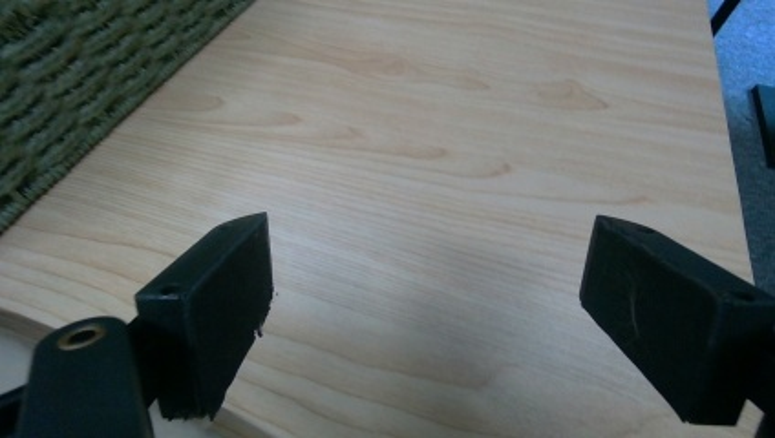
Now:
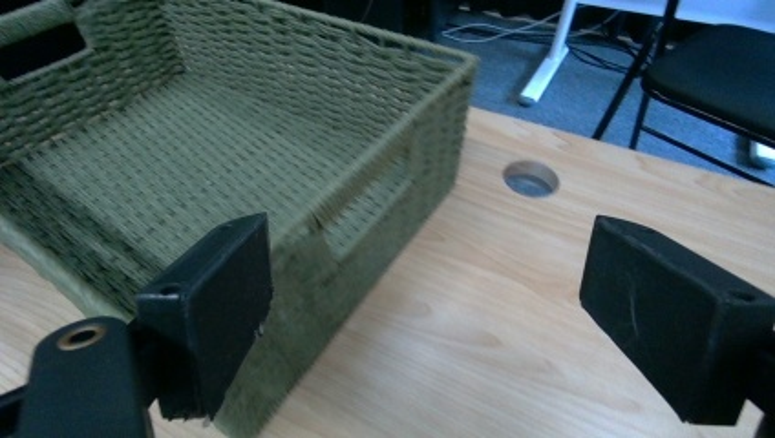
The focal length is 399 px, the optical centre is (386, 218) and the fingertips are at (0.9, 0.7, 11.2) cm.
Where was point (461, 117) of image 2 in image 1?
out of view
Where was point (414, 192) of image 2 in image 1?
out of view
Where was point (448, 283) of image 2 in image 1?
[248, 75]
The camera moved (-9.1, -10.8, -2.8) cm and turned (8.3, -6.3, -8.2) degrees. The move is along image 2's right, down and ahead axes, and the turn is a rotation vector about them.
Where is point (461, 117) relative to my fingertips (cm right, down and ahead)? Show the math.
Match in image 1: out of view, so can't triangulate
Depth by eye ≈ 29.7 cm
Right of the camera = (x - centre x) * depth / focal length = (461 - 386) * 29.7 / 399 = 5.6 cm
Down from the camera = (y - centre y) * depth / focal length = (117 - 218) * 29.7 / 399 = -7.5 cm
From the fingertips = (right, down, depth) - fingertips = (5.6, -7.5, 29.7) - (0.9, 0.7, 11.2) = (4.7, -8.2, 18.5) cm
Between the fingers? no
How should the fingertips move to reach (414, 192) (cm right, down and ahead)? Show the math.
Match in image 1: out of view, so can't triangulate
Depth by eye ≈ 27.5 cm
Right of the camera = (x - centre x) * depth / focal length = (414 - 386) * 27.5 / 399 = 1.9 cm
Down from the camera = (y - centre y) * depth / focal length = (192 - 218) * 27.5 / 399 = -1.8 cm
From the fingertips = (right, down, depth) - fingertips = (1.9, -1.8, 27.5) - (0.9, 0.7, 11.2) = (1.0, -2.5, 16.3) cm
Between the fingers? no
